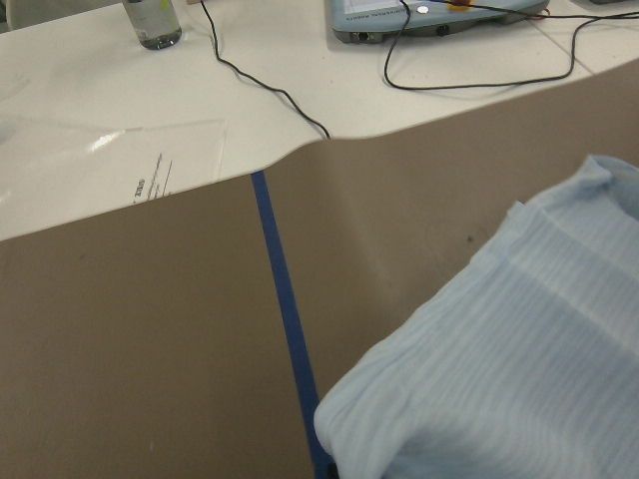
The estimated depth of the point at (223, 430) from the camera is 24.9 cm.
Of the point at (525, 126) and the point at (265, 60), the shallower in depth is the point at (525, 126).
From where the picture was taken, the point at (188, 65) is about 68.6 cm away.
